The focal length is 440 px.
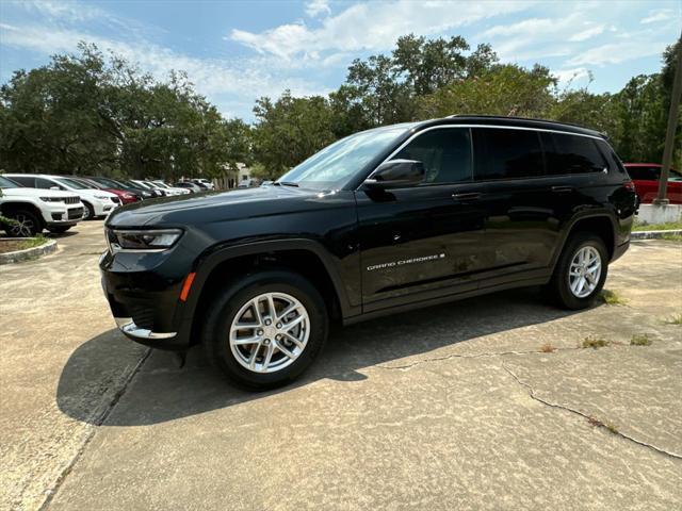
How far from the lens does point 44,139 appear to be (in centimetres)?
3247

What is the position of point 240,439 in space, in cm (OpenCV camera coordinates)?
(-55, 101, 239)

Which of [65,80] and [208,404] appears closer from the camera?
[208,404]

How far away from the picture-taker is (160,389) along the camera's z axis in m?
2.96

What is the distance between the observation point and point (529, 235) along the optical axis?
3846 mm

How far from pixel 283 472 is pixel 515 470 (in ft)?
3.67

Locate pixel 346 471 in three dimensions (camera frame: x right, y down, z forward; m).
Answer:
(0.03, 1.05, 2.12)

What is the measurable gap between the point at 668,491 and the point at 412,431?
3.83ft

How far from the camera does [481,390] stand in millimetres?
2842

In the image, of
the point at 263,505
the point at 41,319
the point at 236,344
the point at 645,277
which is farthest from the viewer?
the point at 645,277

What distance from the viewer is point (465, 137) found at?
364cm

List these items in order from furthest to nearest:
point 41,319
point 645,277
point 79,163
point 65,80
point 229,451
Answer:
point 79,163 > point 65,80 > point 645,277 > point 41,319 > point 229,451

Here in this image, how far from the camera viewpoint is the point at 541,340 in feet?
12.0

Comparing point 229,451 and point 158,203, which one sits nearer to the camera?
point 229,451

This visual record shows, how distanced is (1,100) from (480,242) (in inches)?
1593

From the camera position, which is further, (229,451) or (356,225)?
(356,225)

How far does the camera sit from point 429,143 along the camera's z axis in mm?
3502

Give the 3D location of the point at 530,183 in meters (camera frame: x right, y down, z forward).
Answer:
(1.66, -0.63, 3.84)

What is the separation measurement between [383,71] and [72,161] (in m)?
29.2

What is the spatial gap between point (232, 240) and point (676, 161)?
34.4 meters

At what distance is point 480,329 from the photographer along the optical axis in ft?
12.8

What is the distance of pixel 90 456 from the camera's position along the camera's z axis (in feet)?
7.48

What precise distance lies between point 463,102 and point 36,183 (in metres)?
13.4
